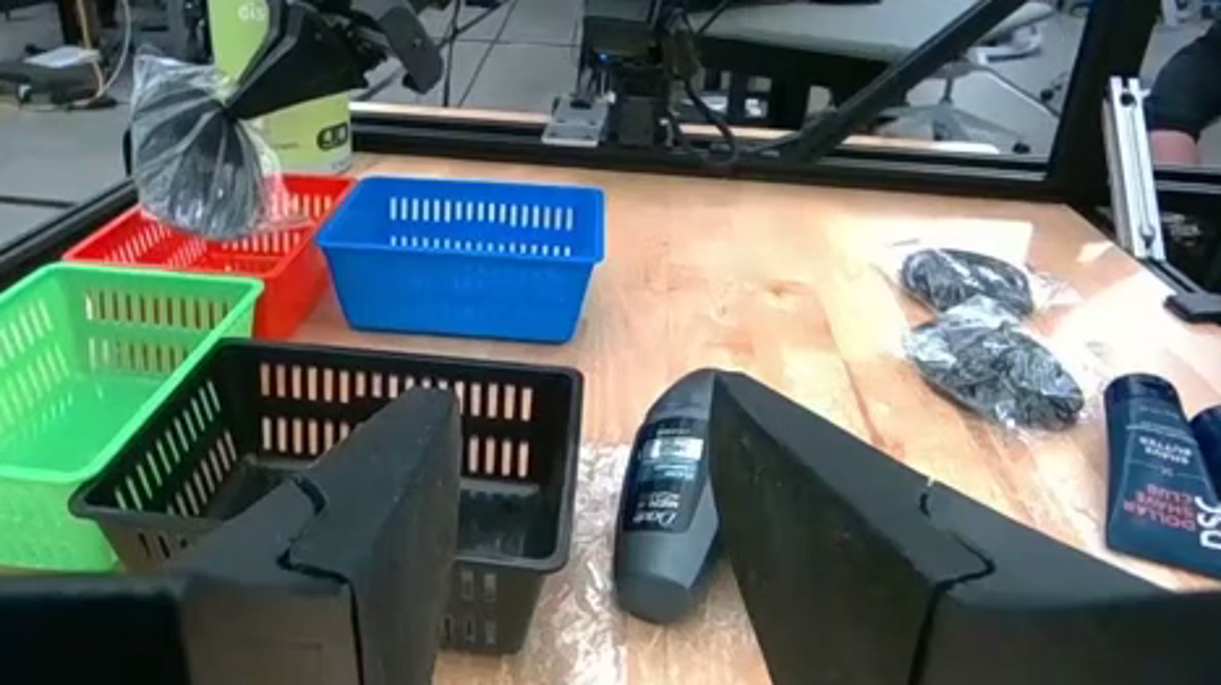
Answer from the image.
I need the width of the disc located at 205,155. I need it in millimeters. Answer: Roughly 73 mm.
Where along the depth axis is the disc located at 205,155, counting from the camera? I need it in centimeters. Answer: It's roughly 45.1 cm from the lens.
